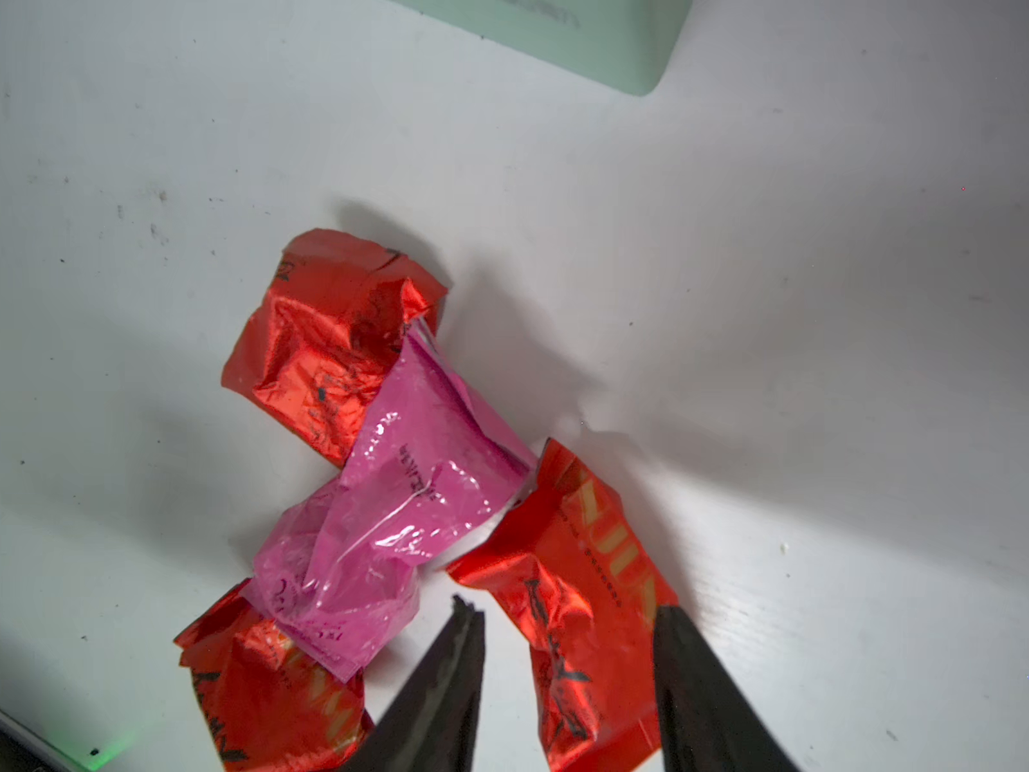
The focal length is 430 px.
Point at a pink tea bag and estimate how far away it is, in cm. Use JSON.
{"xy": [438, 462], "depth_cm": 12.0}
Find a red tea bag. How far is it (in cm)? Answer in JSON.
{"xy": [319, 344], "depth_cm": 14.0}
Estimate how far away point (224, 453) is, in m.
0.184
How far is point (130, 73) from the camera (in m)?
0.172
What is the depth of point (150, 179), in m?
0.175
